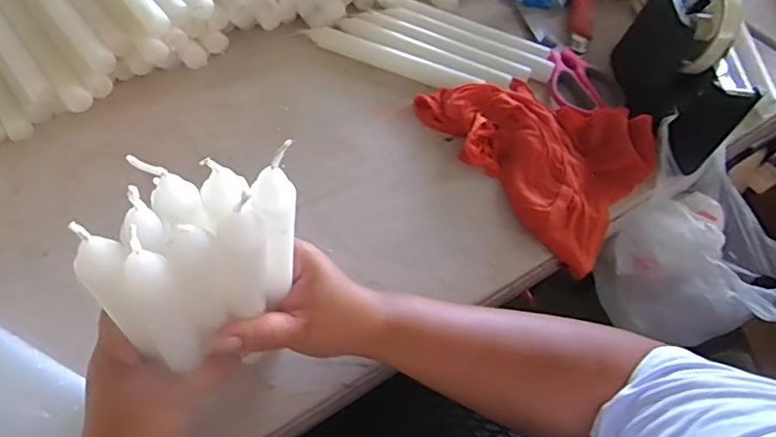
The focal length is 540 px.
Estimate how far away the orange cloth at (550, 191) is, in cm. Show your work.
Endpoints: (417, 96), (591, 270)
Actual span ≈ 23.1 cm
Apparent span = √((591 − 417)² + (270 − 96)²) = 246 px
Distance = focal length × actual span / apparent span = 540 × 23.1 / 246 = 50.7 cm
